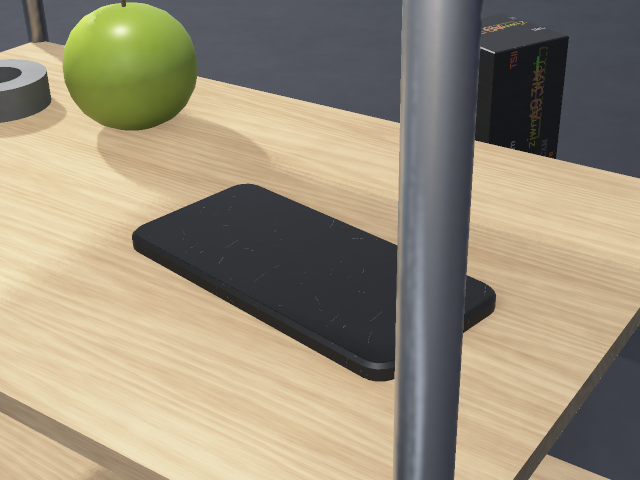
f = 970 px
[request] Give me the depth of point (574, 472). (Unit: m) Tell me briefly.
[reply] Looking through the camera, point (574, 472) is about 0.579 m away.
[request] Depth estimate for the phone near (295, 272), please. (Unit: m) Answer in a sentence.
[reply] In this image, the depth of the phone near (295, 272) is roughly 0.395 m.
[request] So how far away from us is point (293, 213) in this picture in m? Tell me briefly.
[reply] The picture puts point (293, 213) at a depth of 0.441 m.
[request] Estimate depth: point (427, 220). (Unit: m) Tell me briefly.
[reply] The distance between the lens and point (427, 220) is 0.193 m.
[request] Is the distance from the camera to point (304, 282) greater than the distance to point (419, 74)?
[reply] yes
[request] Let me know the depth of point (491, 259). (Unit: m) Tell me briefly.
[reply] Looking through the camera, point (491, 259) is about 0.417 m away.
